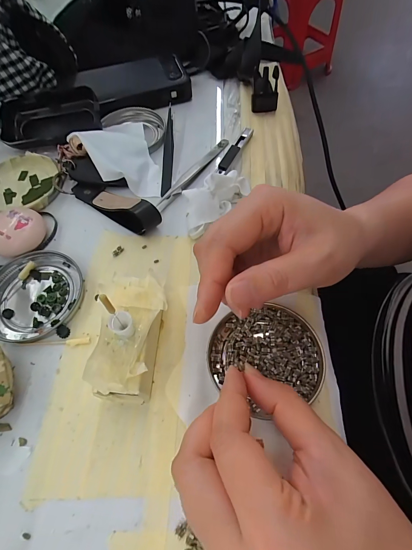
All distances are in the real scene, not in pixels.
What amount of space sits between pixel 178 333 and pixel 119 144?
211 millimetres

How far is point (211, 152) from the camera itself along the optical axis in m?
0.31

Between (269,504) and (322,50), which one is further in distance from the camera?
(322,50)

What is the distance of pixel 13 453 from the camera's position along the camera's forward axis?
0.616 ft

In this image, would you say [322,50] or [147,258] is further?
[322,50]

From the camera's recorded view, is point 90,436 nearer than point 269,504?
No

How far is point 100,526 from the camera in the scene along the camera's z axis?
0.17 metres

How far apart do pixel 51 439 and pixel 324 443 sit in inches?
6.65

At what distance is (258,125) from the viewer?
0.33m

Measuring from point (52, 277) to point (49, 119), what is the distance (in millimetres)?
209

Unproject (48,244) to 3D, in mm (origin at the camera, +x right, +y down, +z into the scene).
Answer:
(-145, -28, 266)

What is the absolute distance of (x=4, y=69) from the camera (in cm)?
31.1

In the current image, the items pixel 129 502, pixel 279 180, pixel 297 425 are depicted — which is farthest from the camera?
pixel 279 180

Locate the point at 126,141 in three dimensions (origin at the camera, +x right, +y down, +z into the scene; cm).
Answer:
(-8.5, -14.3, 30.9)

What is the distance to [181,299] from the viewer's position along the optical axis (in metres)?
0.24

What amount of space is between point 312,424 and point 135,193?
247 mm

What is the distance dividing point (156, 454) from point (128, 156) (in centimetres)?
26.9

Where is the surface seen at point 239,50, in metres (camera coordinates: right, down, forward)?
(0.043, -0.291, 0.375)

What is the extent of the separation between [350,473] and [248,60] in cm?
44.4

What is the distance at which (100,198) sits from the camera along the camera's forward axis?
0.927 ft

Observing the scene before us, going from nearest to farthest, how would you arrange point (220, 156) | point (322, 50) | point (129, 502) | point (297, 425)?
1. point (297, 425)
2. point (129, 502)
3. point (220, 156)
4. point (322, 50)

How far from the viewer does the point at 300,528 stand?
0.10 metres

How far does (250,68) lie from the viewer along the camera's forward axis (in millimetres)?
373
